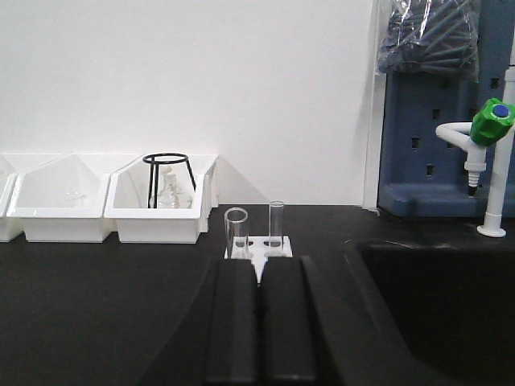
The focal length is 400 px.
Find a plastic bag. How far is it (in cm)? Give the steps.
Location: (431, 36)
Endpoints: (384, 39), (477, 41)
Size in pixels = sqrt((477 - 384)^2 + (41 - 39)^2) = 93 px
Actual size: about 15.5 cm
Depth = focal length * actual size / size in pixels = 400 * 15.5 / 93 = 66.7 cm
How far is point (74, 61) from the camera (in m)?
0.806
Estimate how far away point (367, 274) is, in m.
0.563
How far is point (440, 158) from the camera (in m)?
0.801
